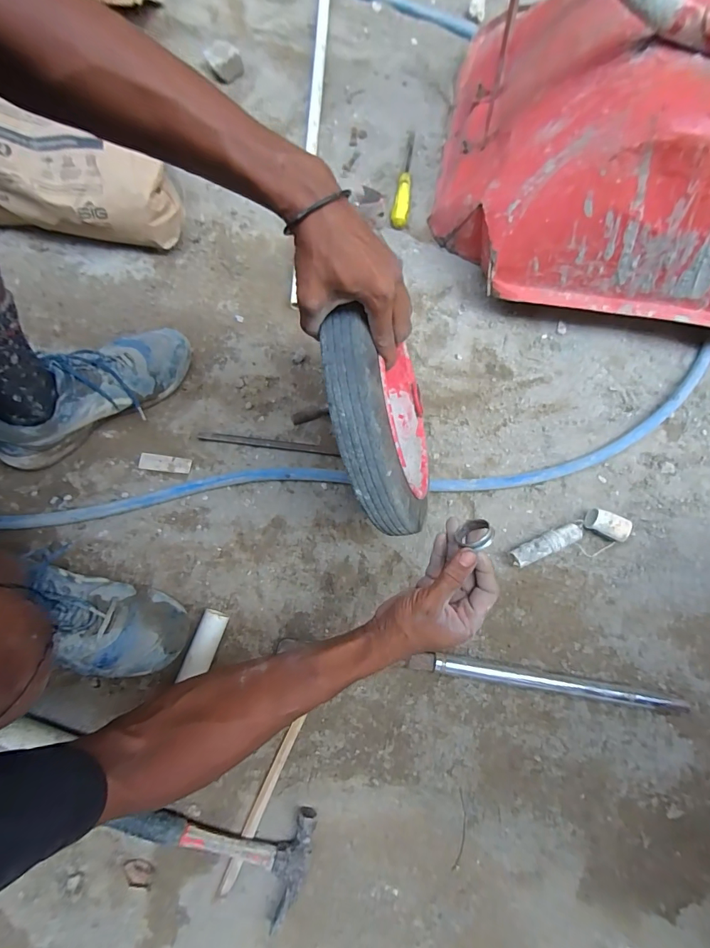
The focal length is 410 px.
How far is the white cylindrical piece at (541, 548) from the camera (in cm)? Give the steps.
Opposite edges: (510, 560), (582, 527)
Real span ≈ 11.3 cm
Span in pixels = √((582 − 510)² + (560 − 527)²) = 79 px
Depth = focal length × real span / span in pixels = 410 × 11.3 / 79 = 58.6 cm
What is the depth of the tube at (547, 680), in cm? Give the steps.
Opposite edges: (412, 660), (688, 707)
Real span ≈ 37.3 cm
Span in pixels = √((688 − 412)² + (707 − 660)²) = 280 px
Depth = focal length × real span / span in pixels = 410 × 37.3 / 280 = 54.6 cm
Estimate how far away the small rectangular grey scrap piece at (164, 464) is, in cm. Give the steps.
Opposite edges: (138, 460), (191, 467)
Real span ≈ 7.8 cm
Span in pixels = √((191 − 138)² + (467 − 460)²) = 53 px
Depth = focal length × real span / span in pixels = 410 × 7.8 / 53 = 60.3 cm
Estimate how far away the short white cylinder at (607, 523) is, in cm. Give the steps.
Opposite edges: (584, 516), (631, 534)
Real span ≈ 7.2 cm
Span in pixels = √((631 − 584)² + (534 − 516)²) = 50 px
Depth = focal length × real span / span in pixels = 410 × 7.2 / 50 = 59.0 cm
